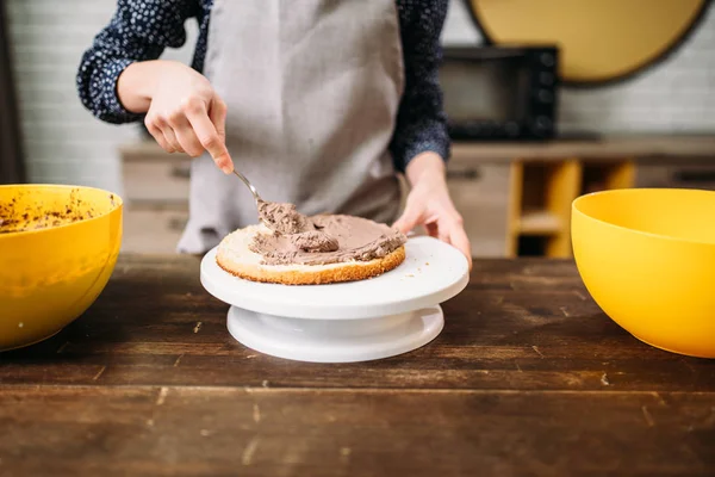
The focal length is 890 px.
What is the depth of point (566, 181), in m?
2.468
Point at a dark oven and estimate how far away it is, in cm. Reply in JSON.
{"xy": [501, 92], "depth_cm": 250.9}
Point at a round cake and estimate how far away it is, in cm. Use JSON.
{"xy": [311, 249], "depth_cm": 99.4}
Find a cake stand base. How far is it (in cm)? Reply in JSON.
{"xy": [335, 334], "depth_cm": 93.2}
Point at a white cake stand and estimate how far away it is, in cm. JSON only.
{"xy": [344, 309], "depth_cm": 88.4}
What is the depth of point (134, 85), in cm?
115.1
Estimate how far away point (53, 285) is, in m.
0.903
